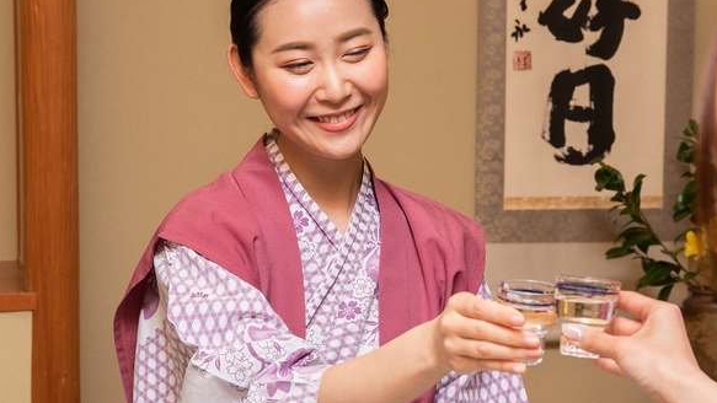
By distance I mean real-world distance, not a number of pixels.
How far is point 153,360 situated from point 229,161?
1.46m

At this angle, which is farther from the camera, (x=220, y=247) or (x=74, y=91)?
(x=74, y=91)

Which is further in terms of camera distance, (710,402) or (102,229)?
(102,229)

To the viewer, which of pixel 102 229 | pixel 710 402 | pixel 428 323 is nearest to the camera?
pixel 710 402

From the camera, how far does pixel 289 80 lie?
1.58 meters

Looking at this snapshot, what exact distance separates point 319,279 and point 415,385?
14.5 inches

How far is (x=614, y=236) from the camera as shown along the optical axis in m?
3.15

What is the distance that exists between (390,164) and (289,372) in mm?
1737

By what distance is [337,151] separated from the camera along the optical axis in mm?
1604

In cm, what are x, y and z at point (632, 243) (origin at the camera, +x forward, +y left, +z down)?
(298, -79, 12)

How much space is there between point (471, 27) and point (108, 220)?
1168 millimetres

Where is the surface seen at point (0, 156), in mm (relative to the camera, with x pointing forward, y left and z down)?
(2942, 973, -121)

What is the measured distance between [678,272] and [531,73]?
724mm

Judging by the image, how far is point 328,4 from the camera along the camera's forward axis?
61.9 inches

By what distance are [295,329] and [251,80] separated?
40cm

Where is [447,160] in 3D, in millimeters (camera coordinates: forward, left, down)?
(3096, -261, -122)

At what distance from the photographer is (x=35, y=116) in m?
2.41

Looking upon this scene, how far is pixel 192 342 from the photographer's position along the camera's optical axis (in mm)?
1406

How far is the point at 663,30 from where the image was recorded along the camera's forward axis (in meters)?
3.14

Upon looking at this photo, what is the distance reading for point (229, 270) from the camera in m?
1.47

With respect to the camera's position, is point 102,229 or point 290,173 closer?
point 290,173

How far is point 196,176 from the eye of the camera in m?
2.96

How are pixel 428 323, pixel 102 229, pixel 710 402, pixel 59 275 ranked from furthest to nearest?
pixel 102 229 > pixel 59 275 > pixel 428 323 > pixel 710 402
